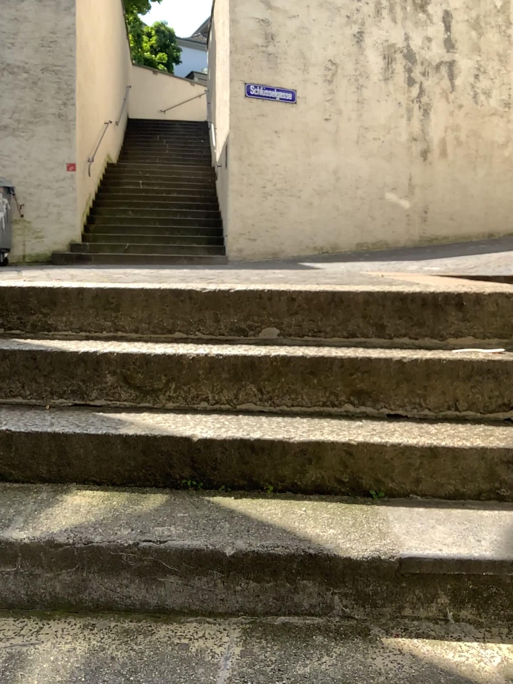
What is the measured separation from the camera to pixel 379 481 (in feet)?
4.78

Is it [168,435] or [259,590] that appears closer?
[259,590]

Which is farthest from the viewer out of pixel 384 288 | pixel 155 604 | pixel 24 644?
pixel 384 288

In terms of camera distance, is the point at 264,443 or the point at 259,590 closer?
the point at 259,590

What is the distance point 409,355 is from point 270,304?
1.66ft

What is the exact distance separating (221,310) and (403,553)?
3.45 ft

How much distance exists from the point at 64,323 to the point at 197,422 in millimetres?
729

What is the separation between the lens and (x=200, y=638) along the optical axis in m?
1.14

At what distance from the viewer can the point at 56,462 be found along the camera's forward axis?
1.52 m

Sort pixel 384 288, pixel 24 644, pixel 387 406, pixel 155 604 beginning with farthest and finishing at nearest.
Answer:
pixel 384 288, pixel 387 406, pixel 155 604, pixel 24 644

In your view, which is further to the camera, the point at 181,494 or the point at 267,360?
the point at 267,360

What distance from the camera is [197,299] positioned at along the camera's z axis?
6.52 feet

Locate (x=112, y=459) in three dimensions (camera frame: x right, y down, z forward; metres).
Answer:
(-0.38, 0.31, 1.50)

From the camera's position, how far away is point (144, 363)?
1.76 m

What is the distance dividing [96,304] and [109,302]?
0.16 feet

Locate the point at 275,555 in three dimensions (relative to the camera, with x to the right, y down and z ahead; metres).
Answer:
(0.04, 0.45, 1.20)

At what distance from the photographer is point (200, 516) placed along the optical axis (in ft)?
4.37

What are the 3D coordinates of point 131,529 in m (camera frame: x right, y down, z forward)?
(-0.28, 0.42, 1.27)

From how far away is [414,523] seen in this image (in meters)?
1.30

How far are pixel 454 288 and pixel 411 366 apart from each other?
378mm

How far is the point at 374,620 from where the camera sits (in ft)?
3.89

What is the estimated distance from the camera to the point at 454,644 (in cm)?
113

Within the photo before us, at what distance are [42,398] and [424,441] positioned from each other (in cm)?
113
